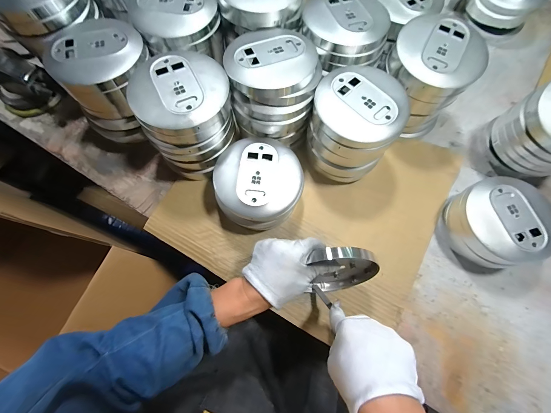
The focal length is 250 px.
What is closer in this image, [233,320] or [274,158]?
[233,320]

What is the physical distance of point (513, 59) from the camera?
55.8 centimetres

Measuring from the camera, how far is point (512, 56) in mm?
560

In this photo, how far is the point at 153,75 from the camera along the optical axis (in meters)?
0.343

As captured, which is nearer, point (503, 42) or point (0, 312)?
point (503, 42)

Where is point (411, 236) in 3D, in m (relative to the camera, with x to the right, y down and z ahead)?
(0.239, 0.053, 0.440)

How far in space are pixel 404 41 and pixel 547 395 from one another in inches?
22.58

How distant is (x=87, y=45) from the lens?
1.173 ft

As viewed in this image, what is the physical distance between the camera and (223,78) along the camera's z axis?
1.154 feet

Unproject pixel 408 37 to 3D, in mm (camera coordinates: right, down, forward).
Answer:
(201, -255, 378)

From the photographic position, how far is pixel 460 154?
492 mm

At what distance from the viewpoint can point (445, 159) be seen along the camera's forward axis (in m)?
0.486

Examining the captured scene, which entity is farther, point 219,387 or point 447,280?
point 447,280

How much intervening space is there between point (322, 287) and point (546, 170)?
0.436 metres

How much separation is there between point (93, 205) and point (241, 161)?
0.627 m

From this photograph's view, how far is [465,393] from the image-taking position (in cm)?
37.7

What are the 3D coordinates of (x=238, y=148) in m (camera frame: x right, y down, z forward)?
(-0.058, -0.092, 0.398)

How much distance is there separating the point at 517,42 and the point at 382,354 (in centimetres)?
75.8

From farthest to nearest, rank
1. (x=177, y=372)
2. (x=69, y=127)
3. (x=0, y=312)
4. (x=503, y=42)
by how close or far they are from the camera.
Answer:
1. (x=0, y=312)
2. (x=503, y=42)
3. (x=69, y=127)
4. (x=177, y=372)

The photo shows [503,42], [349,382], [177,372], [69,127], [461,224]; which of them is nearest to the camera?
[349,382]

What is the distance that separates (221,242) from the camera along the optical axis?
17.18 inches

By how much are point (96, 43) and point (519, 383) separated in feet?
2.636

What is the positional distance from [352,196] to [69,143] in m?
0.550
